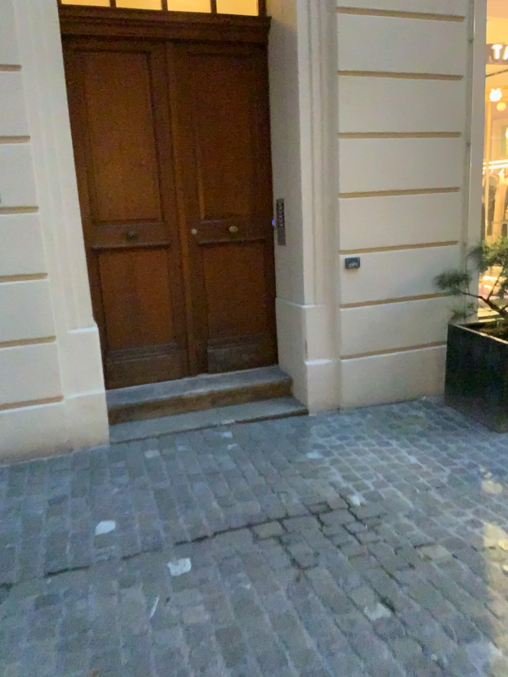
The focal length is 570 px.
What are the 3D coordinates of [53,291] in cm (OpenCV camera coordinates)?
(-117, -24, 333)

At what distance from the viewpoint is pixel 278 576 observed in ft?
7.25

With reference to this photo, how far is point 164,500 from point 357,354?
1819mm

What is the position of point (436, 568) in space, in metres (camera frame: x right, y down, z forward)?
(0.72, 0.93, 2.22)

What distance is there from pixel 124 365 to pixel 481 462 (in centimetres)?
244

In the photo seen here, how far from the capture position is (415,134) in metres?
3.89

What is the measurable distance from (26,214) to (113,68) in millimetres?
1256

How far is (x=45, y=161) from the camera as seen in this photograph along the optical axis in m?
3.19

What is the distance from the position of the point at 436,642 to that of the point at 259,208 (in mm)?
3147

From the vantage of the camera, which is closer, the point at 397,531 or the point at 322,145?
the point at 397,531

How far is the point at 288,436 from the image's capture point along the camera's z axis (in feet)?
12.0

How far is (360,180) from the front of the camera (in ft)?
12.5

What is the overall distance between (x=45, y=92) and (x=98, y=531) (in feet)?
7.73

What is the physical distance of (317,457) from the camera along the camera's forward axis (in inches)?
132

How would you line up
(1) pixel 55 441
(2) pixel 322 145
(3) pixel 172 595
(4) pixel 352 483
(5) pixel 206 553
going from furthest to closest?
(2) pixel 322 145, (1) pixel 55 441, (4) pixel 352 483, (5) pixel 206 553, (3) pixel 172 595

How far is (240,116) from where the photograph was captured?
4.11 m

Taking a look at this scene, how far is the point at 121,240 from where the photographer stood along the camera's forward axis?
13.0 ft

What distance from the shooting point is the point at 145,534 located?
259 cm

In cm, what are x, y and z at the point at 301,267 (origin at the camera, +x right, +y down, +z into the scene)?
(34, -44, 392)

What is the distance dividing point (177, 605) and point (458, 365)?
8.85 feet

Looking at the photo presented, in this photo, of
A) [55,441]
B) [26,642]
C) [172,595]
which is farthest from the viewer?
[55,441]

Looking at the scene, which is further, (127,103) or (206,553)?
(127,103)

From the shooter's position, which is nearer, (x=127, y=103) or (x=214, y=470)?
(x=214, y=470)
